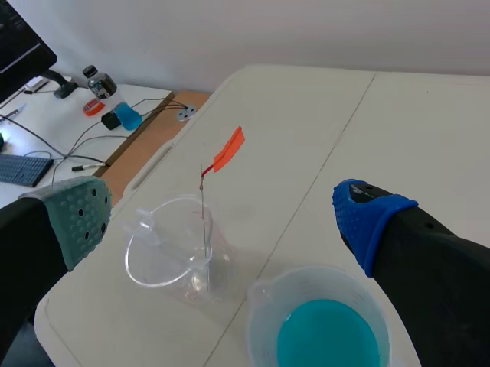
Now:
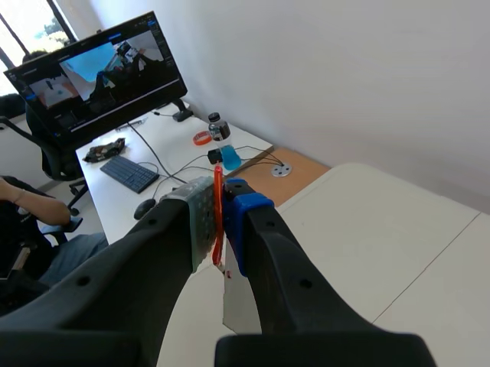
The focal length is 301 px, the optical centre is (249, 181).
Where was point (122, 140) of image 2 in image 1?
[1, 136]
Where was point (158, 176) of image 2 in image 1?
[52, 161]
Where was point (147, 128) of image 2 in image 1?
[27, 116]
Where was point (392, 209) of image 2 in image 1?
[294, 97]
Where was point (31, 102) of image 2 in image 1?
out of view
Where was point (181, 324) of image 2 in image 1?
[88, 294]
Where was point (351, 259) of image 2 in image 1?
[263, 158]
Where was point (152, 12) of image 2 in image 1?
out of view
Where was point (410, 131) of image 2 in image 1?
[297, 20]
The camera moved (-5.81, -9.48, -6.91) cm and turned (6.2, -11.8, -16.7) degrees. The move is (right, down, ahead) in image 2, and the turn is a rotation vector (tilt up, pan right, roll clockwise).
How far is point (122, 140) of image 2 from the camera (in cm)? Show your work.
In image 1: (1, 136)
Lens distortion: too large to triangulate
Estimated depth: about 159.3 cm
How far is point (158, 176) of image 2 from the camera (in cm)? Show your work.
In image 1: (52, 161)
Lens distortion: small
Without the rotation = (52, 161) rotated by (-6.2, 11.8, 16.7) degrees = (139, 152)
Parallax in y = 152 - 176 = -24 px
Pixels from centre = 152 - 181 = -29 px
Depth = (focal length * move down - pixels from centre * move ahead) / parallax = (301 * (-9.48) - (-29) * (-6.91)) / (-24) = (-2853.48 - 200.39) / (-24) = -3053.87 / (-24) = 127.2 cm
